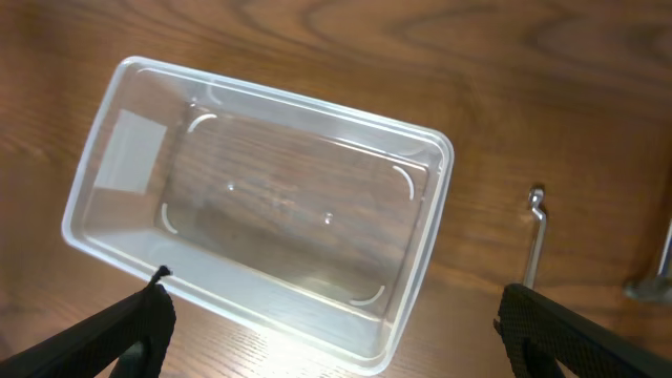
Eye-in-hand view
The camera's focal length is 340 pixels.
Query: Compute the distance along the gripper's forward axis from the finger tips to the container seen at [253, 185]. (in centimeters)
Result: I'd say 27.5 centimeters.
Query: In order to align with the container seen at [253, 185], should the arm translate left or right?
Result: Left, I think.
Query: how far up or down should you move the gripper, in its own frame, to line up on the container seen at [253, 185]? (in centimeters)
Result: The gripper should go 8.5 centimeters down.
